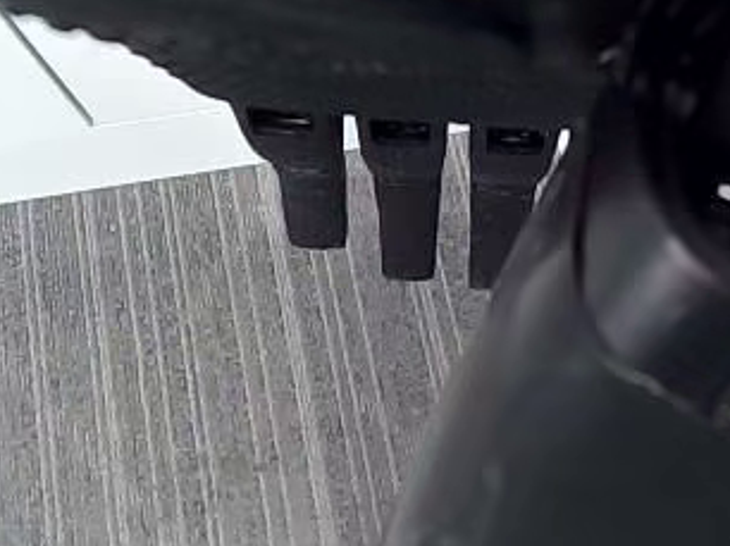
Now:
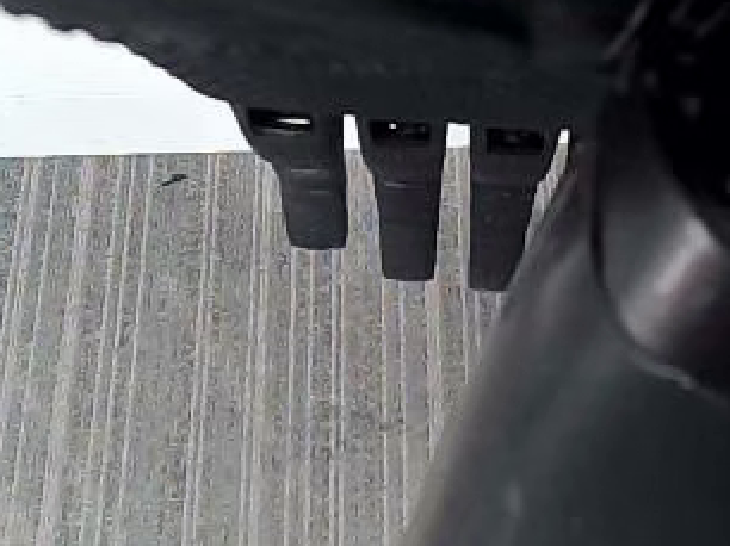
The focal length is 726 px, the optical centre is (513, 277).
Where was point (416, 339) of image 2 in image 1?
[279, 369]
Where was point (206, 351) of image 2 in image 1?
[49, 420]
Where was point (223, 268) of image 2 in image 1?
[55, 327]
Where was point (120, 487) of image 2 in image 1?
out of view
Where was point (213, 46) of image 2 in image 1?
on the gripper
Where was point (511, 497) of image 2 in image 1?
on the gripper
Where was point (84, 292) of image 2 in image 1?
out of view
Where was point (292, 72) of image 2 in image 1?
on the gripper
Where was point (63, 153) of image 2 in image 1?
out of view
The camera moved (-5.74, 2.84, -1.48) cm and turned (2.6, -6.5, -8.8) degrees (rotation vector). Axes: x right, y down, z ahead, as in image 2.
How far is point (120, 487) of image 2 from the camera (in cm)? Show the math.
In image 1: out of view, so can't triangulate
Depth ≈ 66.5 cm
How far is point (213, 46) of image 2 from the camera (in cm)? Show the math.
In image 1: it moves with the camera, so can't triangulate
Depth ≈ 6.9 cm
